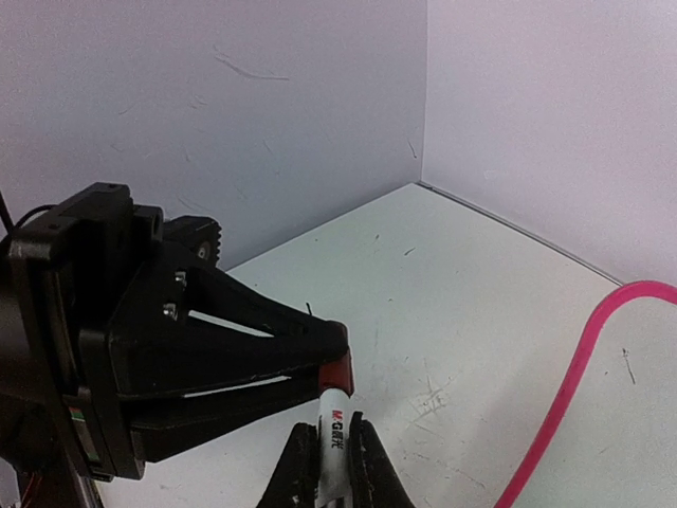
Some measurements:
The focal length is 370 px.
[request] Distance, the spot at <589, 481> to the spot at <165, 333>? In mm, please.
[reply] Around 161 mm.
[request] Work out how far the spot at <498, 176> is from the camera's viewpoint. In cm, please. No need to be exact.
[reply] 63 cm or so.
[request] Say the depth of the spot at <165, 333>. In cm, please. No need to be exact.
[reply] The spot at <165, 333> sits about 9 cm away.
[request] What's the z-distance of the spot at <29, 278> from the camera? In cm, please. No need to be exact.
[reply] The spot at <29, 278> sits about 7 cm away.
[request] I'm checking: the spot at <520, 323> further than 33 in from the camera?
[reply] No
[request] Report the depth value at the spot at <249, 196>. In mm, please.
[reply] The depth is 534 mm.
